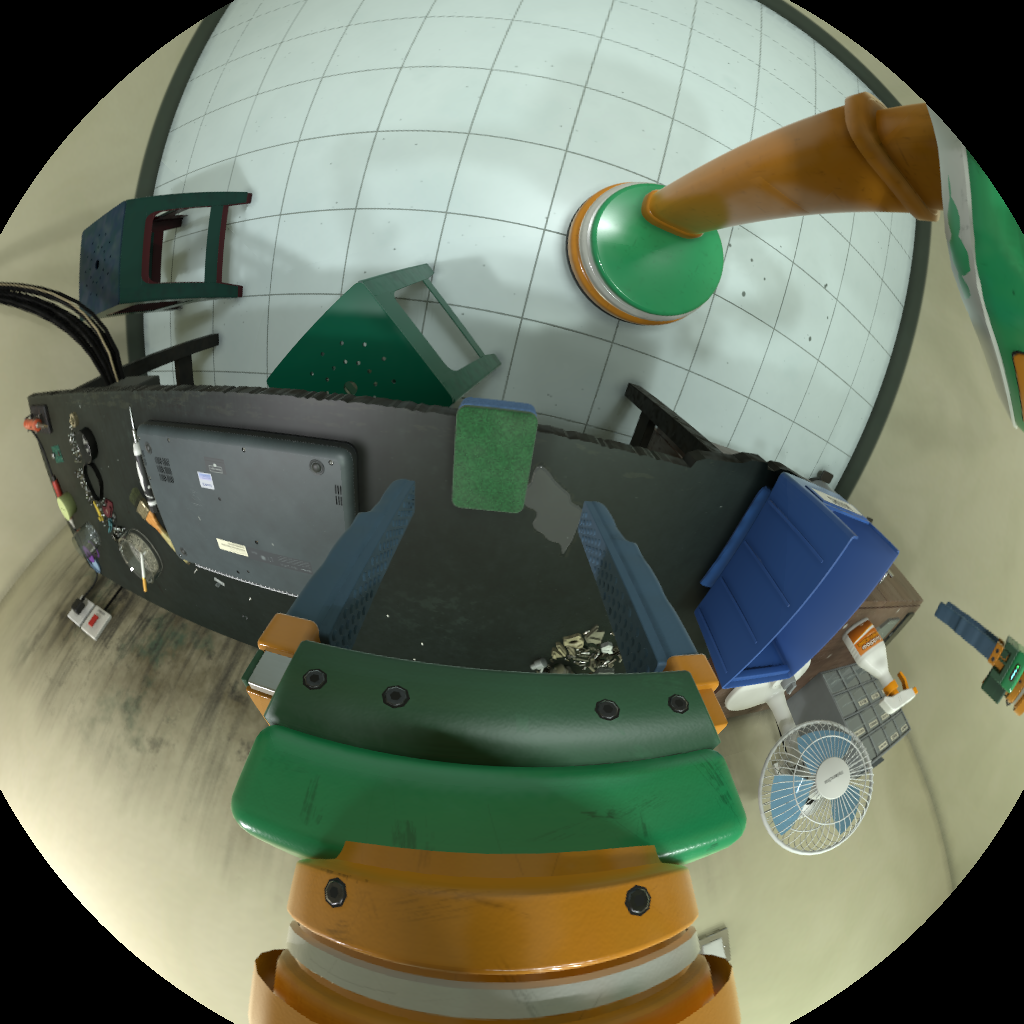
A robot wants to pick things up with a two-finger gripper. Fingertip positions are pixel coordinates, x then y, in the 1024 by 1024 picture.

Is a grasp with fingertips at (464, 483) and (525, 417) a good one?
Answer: No

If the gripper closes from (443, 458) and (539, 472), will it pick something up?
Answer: Yes

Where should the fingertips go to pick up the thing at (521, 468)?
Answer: [[446, 447], [541, 457]]

